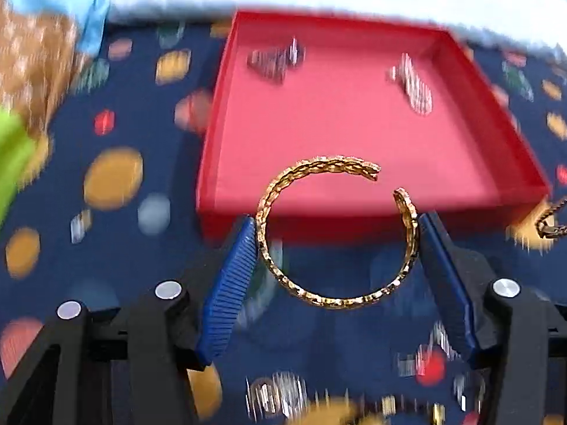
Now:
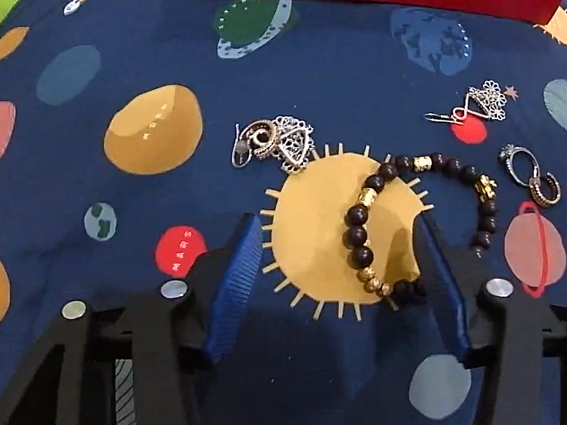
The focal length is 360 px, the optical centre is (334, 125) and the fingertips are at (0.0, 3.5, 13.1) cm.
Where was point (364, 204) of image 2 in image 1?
out of view
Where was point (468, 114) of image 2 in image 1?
[431, 353]
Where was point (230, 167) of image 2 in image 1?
[245, 417]
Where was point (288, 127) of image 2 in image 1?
[286, 381]
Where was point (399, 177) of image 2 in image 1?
[371, 417]
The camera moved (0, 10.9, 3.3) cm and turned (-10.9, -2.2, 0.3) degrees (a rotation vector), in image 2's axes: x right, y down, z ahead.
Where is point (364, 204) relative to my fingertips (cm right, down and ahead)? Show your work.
Match in image 1: out of view, so can't triangulate
Depth ≈ 13.2 cm
Right of the camera = (x - centre x) · depth / focal length = (364 - 334) · 13.2 / 360 = 1.1 cm
Down from the camera = (y - centre y) · depth / focal length = (204 - 125) · 13.2 / 360 = 2.9 cm
Offset = (right, down, depth) - fingertips = (1.1, 2.9, 13.2) - (0.0, 3.5, 13.1) = (1.1, -0.6, 0.1) cm
Would the fingertips close on that exact spot? yes
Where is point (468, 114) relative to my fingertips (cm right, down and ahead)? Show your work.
Match in image 1: (431, 353)
Lens distortion: too large to triangulate
Depth ≈ 17.2 cm
Right of the camera ≈ 6.7 cm
Down from the camera ≈ -0.6 cm
Offset = (right, down, depth) - fingertips = (6.7, -0.6, 17.2) - (0.0, 3.5, 13.1) = (6.7, -4.1, 4.1) cm
Would the fingertips close on that exact spot? no
